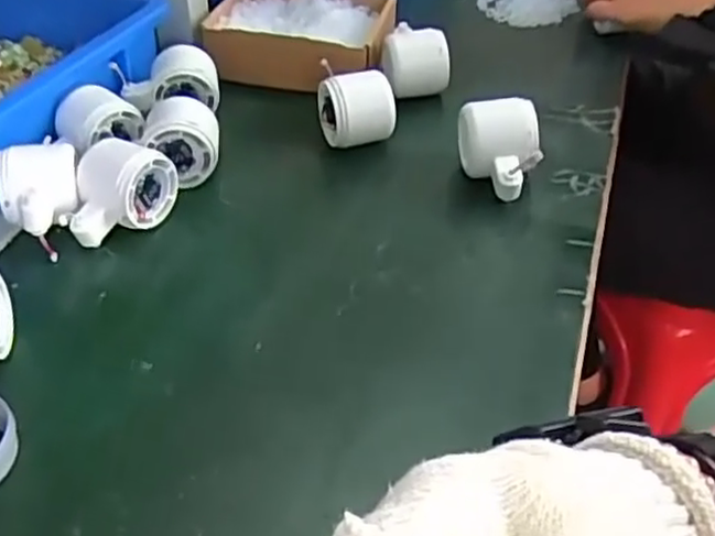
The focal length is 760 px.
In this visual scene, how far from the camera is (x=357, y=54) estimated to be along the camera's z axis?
70.0cm

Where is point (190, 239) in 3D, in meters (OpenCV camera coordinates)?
(-0.125, -0.021, 0.562)

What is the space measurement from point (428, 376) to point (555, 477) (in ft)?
0.81

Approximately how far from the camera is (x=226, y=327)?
1.617ft

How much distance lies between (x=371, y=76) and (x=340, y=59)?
6.6cm

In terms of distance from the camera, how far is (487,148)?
1.956 feet

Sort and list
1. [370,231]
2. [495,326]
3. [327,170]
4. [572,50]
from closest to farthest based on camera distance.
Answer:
[495,326]
[370,231]
[327,170]
[572,50]

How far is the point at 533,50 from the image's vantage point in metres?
0.90

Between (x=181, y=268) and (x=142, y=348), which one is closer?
(x=142, y=348)

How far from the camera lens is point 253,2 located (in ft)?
2.66

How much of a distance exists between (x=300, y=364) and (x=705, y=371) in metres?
0.78

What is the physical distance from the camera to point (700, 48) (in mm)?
741

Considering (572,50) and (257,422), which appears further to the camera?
(572,50)

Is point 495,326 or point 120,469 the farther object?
point 495,326

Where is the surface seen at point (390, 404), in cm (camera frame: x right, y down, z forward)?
(2.0, 8.3, 45.8)

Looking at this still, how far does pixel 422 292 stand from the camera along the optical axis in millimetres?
531

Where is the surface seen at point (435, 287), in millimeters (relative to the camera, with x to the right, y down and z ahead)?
(55, 14, 533)

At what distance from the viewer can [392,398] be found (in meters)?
0.46

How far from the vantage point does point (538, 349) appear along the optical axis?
481 mm

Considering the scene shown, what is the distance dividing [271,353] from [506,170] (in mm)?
236

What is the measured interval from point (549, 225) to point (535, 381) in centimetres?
15.6

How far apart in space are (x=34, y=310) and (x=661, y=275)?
0.76 m

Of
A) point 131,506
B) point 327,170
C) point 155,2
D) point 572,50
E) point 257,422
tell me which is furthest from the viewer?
point 572,50
